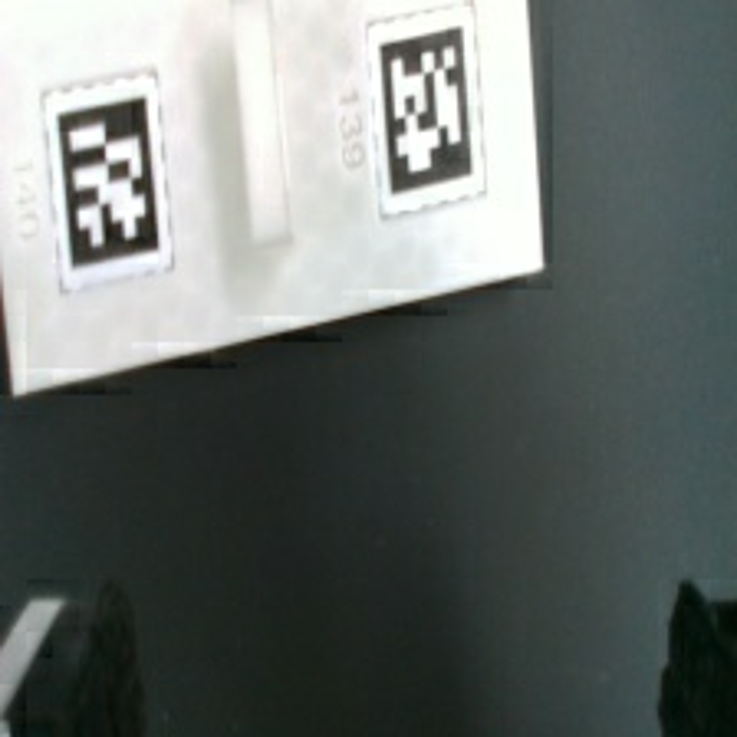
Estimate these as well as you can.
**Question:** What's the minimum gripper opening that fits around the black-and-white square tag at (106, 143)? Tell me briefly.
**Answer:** 24 millimetres

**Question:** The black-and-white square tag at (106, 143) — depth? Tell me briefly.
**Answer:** That's 118 millimetres.

